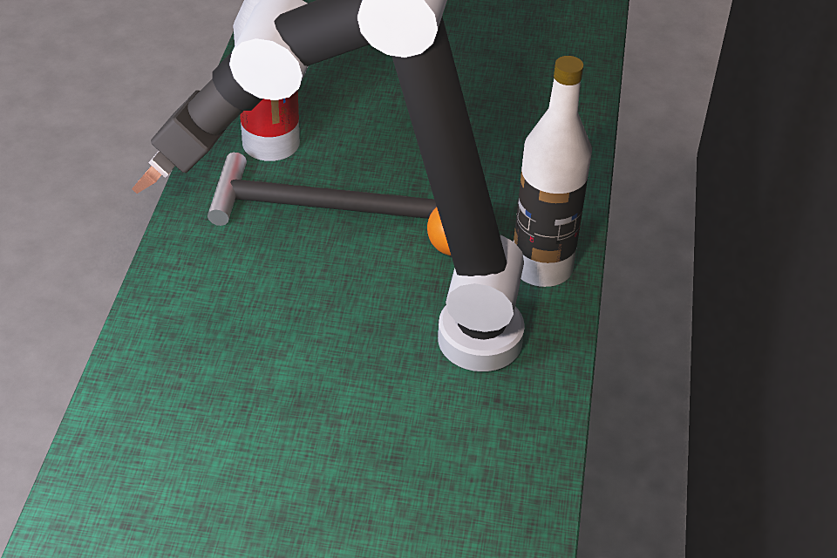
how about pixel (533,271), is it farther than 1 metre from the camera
yes
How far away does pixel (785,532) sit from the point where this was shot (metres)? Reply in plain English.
The depth is 1.47 metres.
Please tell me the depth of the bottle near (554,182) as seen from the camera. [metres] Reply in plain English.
I'd estimate 1.53 metres.
